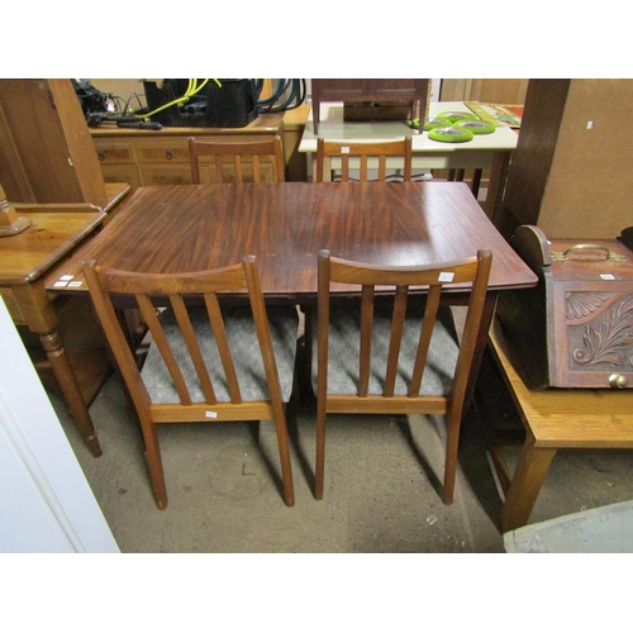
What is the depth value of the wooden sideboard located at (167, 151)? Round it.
292 centimetres

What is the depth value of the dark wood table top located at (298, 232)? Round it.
164 centimetres

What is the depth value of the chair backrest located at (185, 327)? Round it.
134 centimetres

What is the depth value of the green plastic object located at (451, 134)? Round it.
255 centimetres

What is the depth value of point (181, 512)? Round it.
167 centimetres

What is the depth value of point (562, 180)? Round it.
160 centimetres

